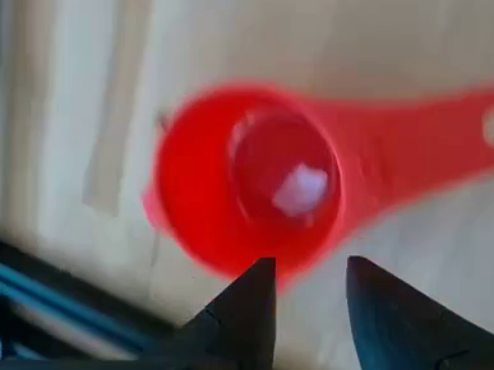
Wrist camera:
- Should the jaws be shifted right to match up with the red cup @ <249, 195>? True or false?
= false
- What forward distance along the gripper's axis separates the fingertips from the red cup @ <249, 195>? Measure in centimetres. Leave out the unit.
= 10
